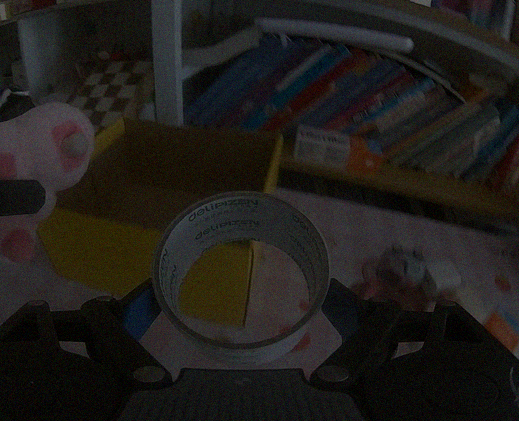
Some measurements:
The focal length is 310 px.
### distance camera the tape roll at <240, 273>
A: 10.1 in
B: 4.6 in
A

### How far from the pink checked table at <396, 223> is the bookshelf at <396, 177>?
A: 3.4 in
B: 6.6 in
A

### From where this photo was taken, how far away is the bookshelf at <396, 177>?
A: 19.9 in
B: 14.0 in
A

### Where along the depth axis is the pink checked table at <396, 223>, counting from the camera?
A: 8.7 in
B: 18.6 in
B

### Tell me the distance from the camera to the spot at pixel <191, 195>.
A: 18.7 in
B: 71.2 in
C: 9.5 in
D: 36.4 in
A

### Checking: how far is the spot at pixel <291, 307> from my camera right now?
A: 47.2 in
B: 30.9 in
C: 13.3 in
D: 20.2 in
C

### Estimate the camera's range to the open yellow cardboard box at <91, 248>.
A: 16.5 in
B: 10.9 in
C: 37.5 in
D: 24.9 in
B

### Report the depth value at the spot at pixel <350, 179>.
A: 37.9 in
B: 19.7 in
B

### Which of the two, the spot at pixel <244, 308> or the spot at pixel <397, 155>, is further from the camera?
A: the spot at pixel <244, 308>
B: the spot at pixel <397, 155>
B

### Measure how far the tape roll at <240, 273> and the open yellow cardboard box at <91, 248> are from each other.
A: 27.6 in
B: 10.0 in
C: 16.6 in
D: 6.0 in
D

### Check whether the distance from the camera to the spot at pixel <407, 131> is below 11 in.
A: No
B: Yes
A

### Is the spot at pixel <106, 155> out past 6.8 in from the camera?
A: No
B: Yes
B

